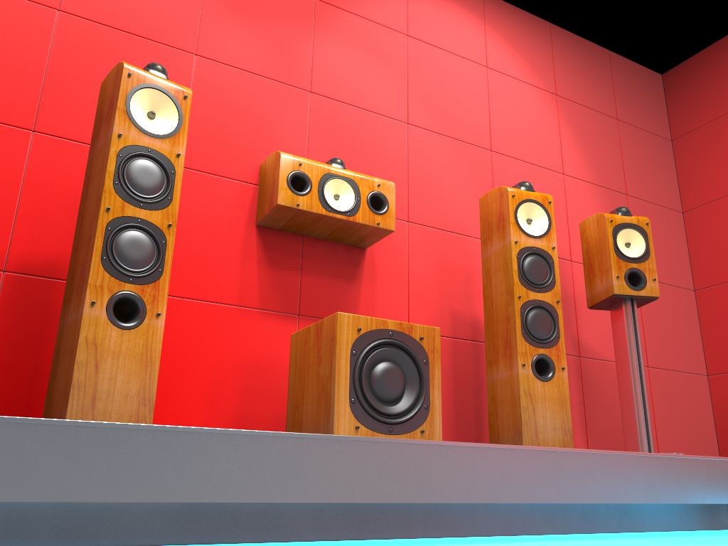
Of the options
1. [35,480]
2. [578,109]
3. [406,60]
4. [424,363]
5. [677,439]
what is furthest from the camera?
[578,109]

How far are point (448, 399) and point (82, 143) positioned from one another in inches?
67.9

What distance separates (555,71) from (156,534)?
10.6 ft

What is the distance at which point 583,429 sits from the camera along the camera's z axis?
299 cm

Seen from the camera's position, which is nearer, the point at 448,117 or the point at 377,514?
the point at 377,514

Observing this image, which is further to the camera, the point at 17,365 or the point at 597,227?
the point at 597,227

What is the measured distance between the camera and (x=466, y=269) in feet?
9.51

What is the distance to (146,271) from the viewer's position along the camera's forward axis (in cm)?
165

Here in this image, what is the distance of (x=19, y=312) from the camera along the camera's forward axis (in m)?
1.96

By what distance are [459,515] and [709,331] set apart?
2451 mm

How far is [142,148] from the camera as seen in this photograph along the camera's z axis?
5.64 feet

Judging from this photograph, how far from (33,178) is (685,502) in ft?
7.82

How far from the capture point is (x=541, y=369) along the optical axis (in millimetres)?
2312

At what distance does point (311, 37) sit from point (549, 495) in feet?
6.96

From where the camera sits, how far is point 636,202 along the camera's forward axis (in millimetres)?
3667

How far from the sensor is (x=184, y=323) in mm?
2203

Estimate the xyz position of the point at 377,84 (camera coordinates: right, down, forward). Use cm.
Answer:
(6, -88, 294)

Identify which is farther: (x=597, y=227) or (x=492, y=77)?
(x=492, y=77)

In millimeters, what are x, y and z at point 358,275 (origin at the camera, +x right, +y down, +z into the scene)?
(-22, 10, 2605)

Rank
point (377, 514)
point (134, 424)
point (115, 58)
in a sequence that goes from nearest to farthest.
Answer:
point (134, 424) → point (377, 514) → point (115, 58)

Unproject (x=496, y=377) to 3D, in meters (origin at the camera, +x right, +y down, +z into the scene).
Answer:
(0.49, 0.39, 2.35)

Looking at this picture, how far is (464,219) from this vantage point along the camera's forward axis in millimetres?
2977

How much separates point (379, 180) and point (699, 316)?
230cm
